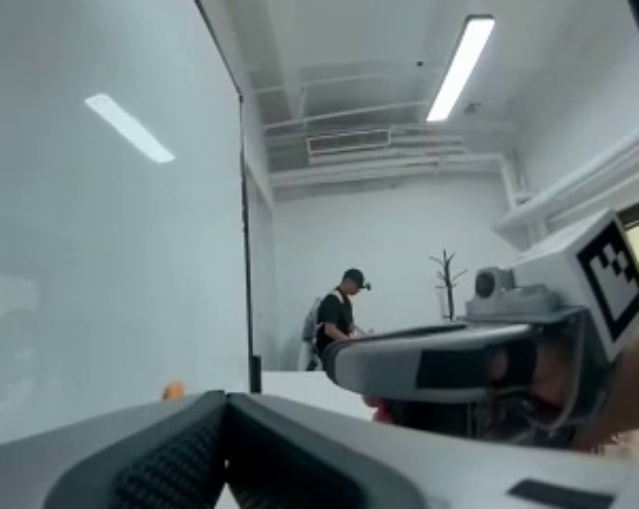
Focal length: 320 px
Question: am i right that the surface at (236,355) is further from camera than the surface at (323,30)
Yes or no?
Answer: No

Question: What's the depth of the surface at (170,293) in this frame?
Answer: Around 0.297 meters

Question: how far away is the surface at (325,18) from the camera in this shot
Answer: Around 2.312 meters

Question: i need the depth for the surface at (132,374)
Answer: Around 0.219 meters

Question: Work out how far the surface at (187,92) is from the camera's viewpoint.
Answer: Around 0.364 meters

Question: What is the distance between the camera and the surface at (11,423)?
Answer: Around 0.102 meters

